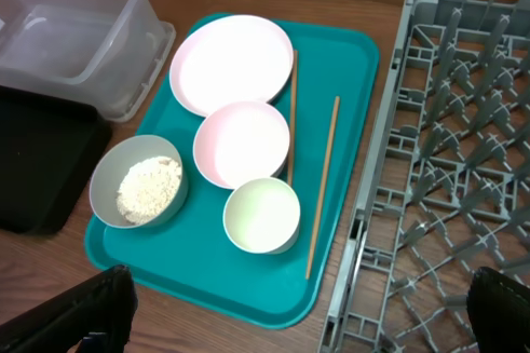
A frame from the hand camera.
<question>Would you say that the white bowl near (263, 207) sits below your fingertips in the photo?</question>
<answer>no</answer>
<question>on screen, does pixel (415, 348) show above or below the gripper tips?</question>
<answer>below</answer>
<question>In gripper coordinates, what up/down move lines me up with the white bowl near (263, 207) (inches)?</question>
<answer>down by 4.8</answer>
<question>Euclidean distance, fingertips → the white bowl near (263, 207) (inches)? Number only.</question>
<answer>10.3</answer>
